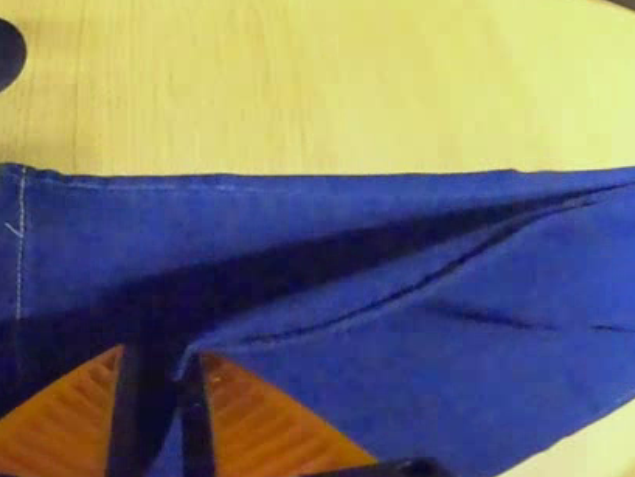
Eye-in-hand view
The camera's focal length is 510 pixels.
<question>Which lies at a shorter distance from the camera: the spot at pixel (553, 229) or the spot at pixel (36, 84)?</question>
<answer>The spot at pixel (36, 84) is nearer the lens.</answer>
<question>Give me the range from the camera to the yellow worktop at (258, 28).</question>
<answer>Roughly 25.3 cm.</answer>
<question>Calculate the distance from the spot at pixel (39, 92) to the blue jeans at (382, 292).</question>
<answer>Somewhere around 19.3 cm.</answer>
<question>Estimate depth: the blue jeans at (382, 292).</question>
<answer>Depth: 22.5 cm.</answer>
<question>Report the depth value at the spot at pixel (354, 216).</question>
<answer>I'd say 23.0 cm.</answer>
<question>Where along the depth axis is the spot at pixel (235, 171), counting from the camera?</question>
<answer>22.3 cm, roughly.</answer>
<question>If you stretched a string from the spot at pixel (553, 229) straight to the yellow worktop at (258, 28), how long would it be?</question>
<answer>Straight line: 21.8 cm.</answer>
